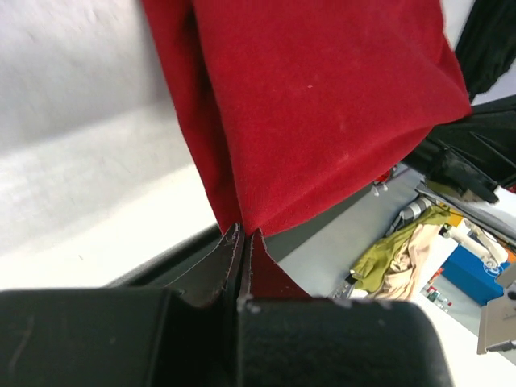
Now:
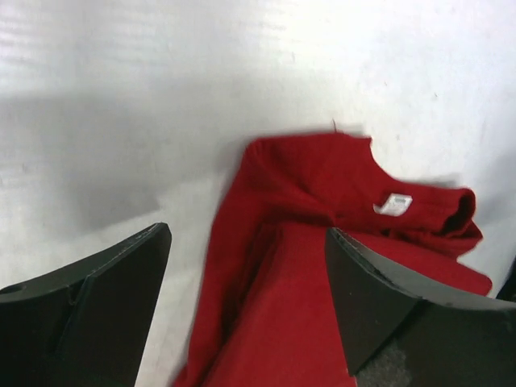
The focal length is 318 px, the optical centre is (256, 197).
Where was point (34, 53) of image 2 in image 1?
out of view
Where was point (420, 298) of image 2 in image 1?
on the gripper
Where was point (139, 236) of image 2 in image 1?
on the gripper
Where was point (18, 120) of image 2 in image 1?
out of view
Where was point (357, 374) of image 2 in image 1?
on the gripper
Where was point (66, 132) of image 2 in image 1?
out of view
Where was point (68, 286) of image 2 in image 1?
on the gripper
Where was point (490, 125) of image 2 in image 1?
out of view
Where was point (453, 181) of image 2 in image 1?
out of view
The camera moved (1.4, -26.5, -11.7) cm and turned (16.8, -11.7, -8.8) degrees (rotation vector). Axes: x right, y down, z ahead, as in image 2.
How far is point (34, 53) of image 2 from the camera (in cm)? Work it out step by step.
Match in image 1: out of view, so can't triangulate
Estimated depth ≈ 11.3 cm
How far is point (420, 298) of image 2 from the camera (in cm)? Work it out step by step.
Match in image 1: it moves with the camera, so can't triangulate
Estimated depth ≈ 6.9 cm
